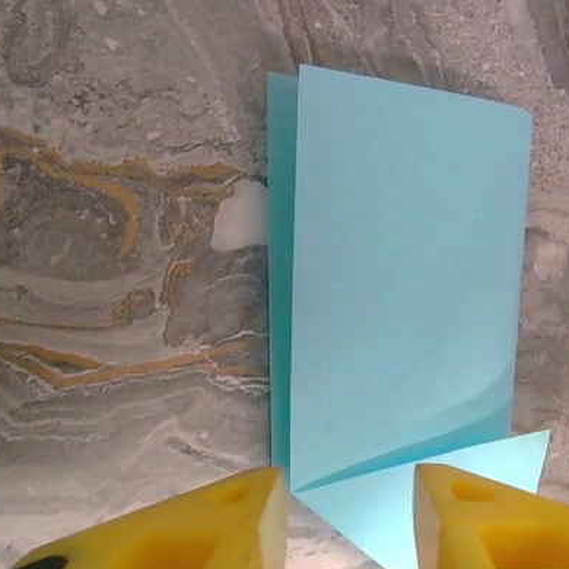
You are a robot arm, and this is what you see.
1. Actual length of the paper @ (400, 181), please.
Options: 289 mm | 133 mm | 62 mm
133 mm
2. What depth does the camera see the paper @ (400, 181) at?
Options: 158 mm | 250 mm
158 mm
